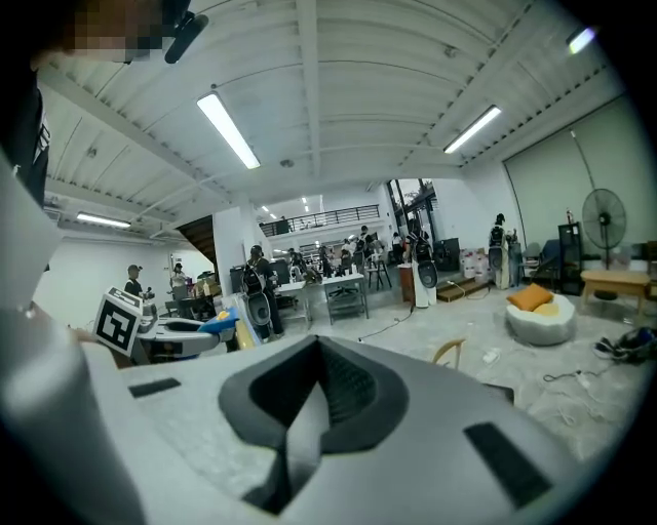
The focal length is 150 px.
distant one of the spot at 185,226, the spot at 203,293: The spot at 185,226
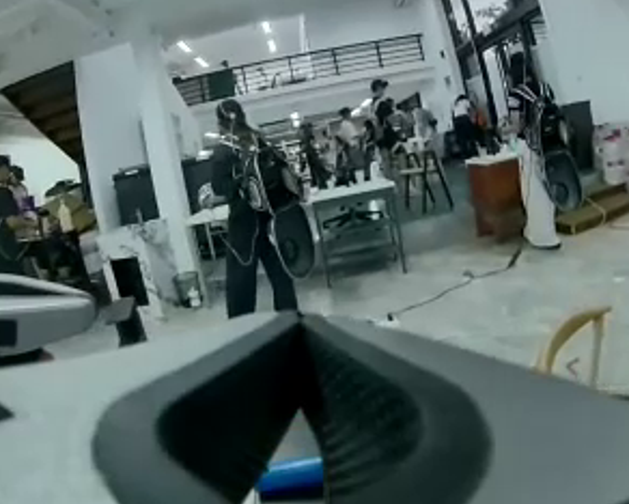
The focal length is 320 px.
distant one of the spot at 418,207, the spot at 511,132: The spot at 418,207
